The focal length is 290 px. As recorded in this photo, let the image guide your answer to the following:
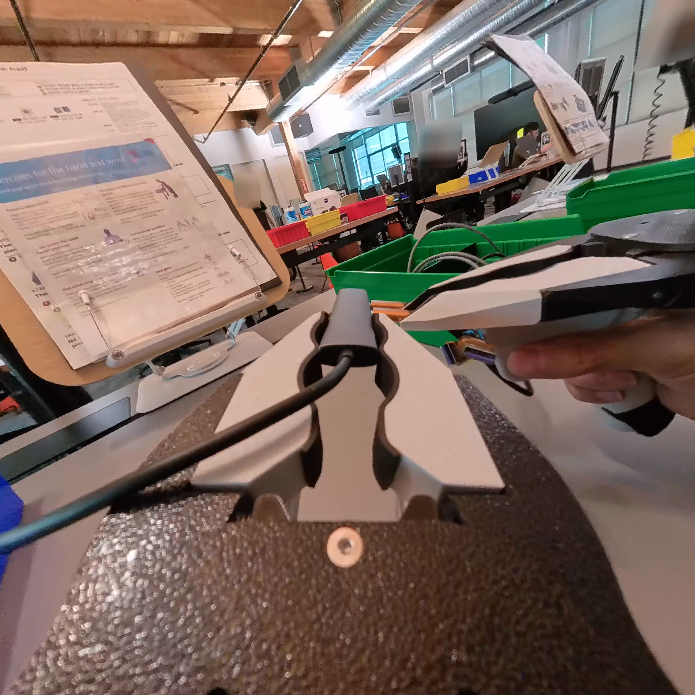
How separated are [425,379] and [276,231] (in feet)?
6.326

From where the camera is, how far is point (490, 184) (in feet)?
9.213

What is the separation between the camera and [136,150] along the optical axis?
0.431m

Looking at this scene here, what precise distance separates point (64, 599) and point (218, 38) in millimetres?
6323

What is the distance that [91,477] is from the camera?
0.328m

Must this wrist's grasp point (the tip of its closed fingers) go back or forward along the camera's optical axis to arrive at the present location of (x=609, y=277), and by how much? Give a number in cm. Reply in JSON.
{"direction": "back", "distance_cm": 3.6}

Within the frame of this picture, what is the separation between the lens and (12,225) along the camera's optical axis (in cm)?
34.6

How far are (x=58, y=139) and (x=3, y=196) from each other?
111 mm

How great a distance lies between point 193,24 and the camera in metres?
3.296

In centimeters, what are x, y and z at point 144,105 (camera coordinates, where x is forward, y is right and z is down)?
(46.4, -32.4, -38.6)

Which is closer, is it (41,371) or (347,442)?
(347,442)

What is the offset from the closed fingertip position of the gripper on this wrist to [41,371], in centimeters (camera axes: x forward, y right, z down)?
(17.4, -34.3, 4.1)

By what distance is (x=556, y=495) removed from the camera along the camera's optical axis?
0.062 meters

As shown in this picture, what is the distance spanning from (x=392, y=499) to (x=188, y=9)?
5.238 meters

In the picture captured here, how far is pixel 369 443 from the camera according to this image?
26.1 cm

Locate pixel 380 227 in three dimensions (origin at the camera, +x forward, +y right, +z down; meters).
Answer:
(2.273, 0.261, -0.936)

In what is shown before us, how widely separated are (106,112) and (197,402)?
1.485 ft

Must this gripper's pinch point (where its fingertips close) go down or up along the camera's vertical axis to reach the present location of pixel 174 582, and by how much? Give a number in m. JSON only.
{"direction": "down", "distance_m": 0.051}

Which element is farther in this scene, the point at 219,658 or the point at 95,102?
the point at 95,102

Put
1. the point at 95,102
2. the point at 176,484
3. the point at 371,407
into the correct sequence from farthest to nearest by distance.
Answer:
the point at 95,102
the point at 371,407
the point at 176,484

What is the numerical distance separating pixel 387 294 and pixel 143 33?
229.10 inches

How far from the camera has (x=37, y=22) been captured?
2.727m

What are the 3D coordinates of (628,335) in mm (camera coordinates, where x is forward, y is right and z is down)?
(131, 126, -6)

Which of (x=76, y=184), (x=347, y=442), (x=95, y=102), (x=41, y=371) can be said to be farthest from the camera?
(x=95, y=102)

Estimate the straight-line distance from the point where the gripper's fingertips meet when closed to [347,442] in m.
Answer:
0.156

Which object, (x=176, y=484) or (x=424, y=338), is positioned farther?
(x=424, y=338)

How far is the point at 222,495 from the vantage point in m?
0.062
